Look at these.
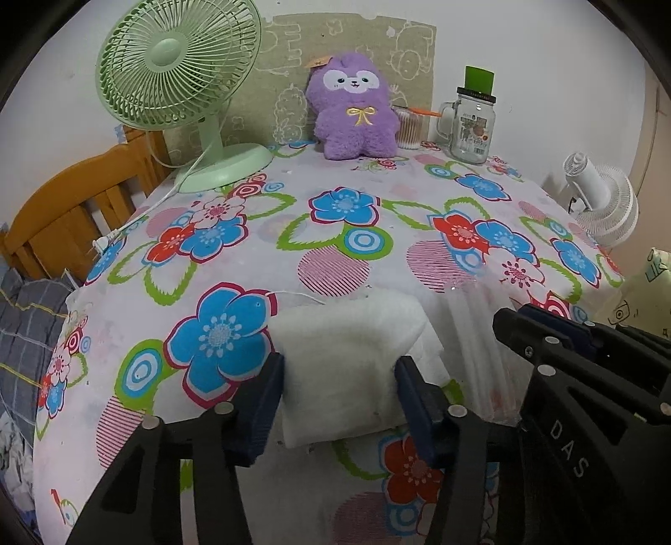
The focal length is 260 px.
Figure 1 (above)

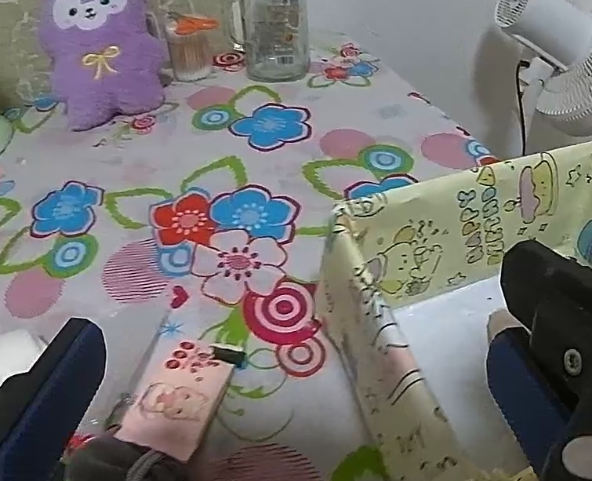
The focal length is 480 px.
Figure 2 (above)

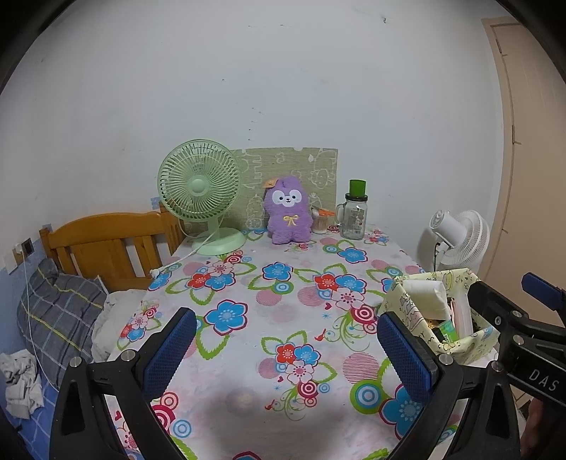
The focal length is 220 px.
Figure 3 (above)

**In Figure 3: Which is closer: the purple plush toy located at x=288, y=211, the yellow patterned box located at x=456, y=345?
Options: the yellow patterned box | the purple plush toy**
the yellow patterned box

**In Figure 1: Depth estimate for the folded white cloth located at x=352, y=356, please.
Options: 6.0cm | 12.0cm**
12.0cm

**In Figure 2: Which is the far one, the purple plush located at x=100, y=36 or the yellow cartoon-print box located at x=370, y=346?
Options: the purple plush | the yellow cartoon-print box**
the purple plush

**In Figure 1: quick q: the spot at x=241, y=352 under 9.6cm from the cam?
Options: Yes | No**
No

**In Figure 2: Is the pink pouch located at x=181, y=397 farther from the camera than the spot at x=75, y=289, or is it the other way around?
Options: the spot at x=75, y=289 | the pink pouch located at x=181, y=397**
the spot at x=75, y=289

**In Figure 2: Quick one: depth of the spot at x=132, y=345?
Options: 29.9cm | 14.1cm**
29.9cm

